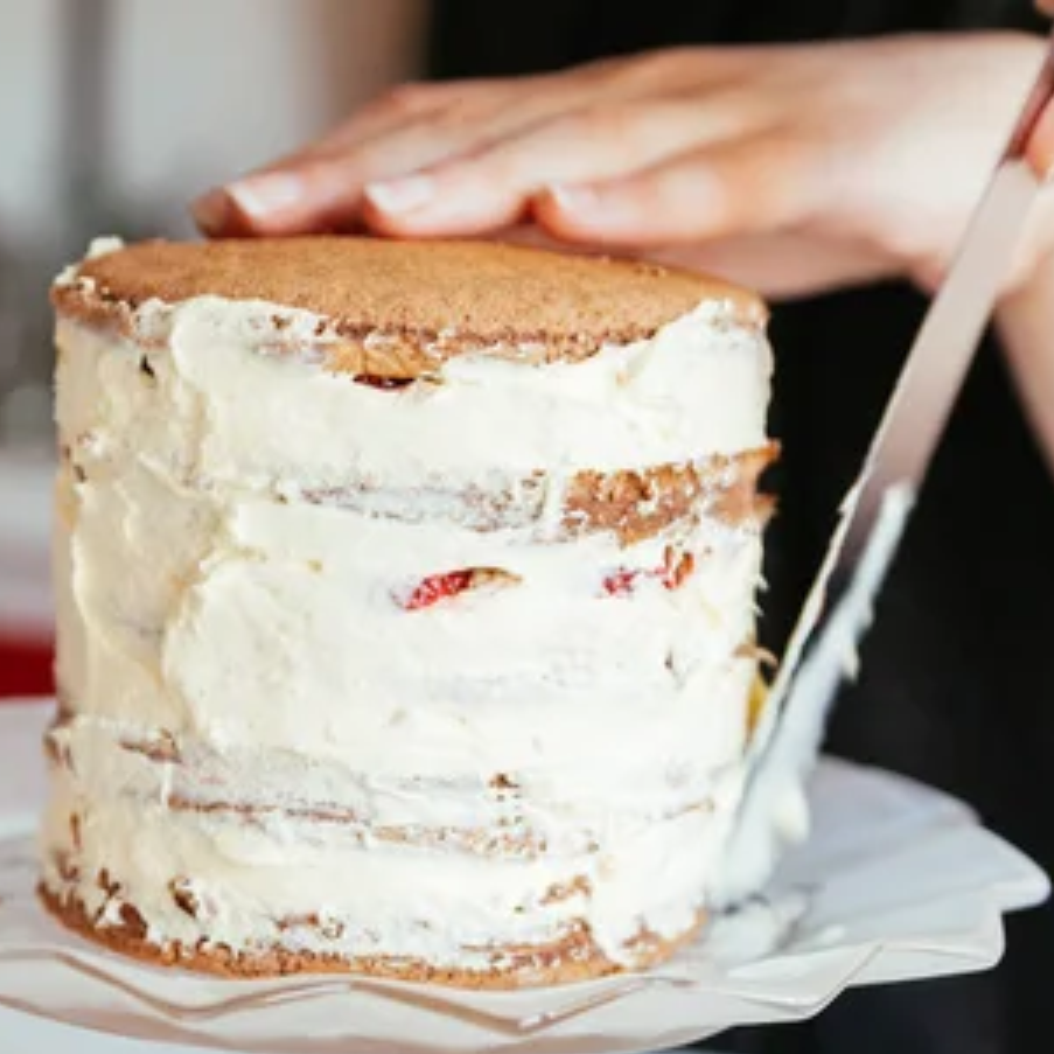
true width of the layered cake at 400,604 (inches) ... 6.0
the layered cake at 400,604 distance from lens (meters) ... 0.884
